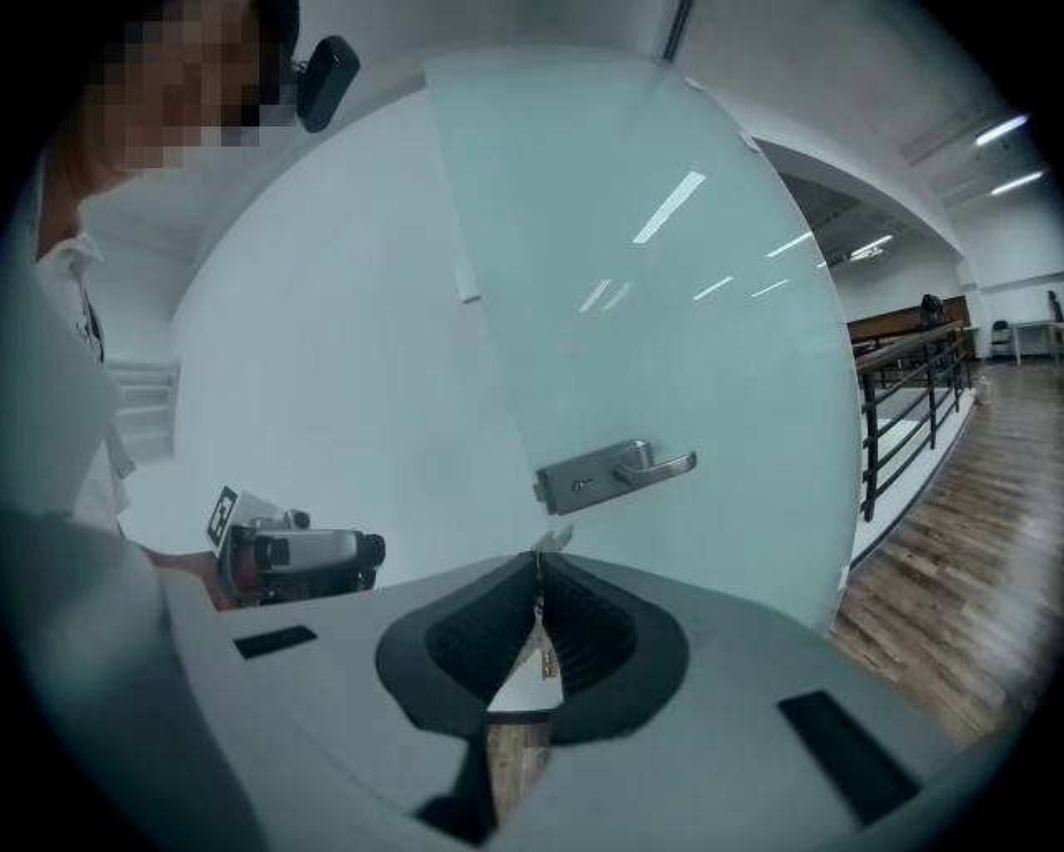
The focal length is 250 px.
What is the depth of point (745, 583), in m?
0.399
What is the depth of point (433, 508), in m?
0.397
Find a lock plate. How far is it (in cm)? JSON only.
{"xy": [577, 483], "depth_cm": 34.5}
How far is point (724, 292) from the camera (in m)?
0.356
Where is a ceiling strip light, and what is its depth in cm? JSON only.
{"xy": [670, 205], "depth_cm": 34.5}
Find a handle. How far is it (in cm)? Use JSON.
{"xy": [637, 478], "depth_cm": 28.8}
